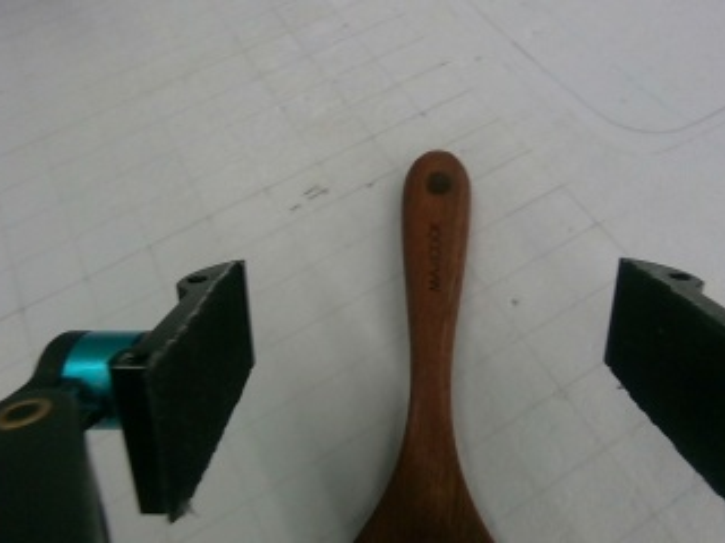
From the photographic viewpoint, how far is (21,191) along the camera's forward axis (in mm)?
202

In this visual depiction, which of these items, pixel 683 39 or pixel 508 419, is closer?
pixel 508 419

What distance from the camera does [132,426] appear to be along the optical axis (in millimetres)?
66

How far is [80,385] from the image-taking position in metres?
0.074

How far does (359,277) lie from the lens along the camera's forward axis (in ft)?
0.553

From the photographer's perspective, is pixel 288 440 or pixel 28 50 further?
pixel 28 50

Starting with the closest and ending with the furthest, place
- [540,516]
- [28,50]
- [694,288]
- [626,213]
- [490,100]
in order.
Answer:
[694,288]
[540,516]
[626,213]
[490,100]
[28,50]

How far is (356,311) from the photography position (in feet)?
0.535

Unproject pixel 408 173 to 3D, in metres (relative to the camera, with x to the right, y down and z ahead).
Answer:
(0.017, -0.035, 0.174)

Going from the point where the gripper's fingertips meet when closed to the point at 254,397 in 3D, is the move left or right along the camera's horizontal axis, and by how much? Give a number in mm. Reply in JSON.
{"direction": "left", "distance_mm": 46}

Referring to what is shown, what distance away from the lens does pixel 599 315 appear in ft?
0.504

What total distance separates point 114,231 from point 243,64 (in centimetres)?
9.5

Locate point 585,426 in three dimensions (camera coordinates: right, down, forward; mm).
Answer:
(64, 45, 140)

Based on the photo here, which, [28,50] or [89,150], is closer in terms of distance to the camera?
[89,150]

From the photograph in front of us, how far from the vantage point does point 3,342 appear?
172 mm

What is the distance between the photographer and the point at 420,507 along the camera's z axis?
5.18 inches

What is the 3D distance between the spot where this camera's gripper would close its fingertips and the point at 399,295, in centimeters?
5.2

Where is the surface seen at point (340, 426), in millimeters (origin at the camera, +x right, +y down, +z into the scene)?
(-6, 46, 147)

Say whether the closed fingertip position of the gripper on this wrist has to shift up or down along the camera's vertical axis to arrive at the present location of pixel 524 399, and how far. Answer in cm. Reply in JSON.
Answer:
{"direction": "down", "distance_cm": 3.2}

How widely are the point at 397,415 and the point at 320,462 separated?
0.026m

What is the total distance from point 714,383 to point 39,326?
0.193 meters

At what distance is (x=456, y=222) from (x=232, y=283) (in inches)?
3.39

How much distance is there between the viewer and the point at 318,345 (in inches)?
6.26

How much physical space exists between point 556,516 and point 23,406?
0.126 metres

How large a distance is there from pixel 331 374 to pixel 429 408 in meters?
0.032

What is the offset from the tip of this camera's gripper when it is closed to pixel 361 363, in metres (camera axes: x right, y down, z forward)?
(-0.013, 0.022, 0.043)

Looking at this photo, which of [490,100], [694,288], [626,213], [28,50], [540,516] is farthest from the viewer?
[28,50]
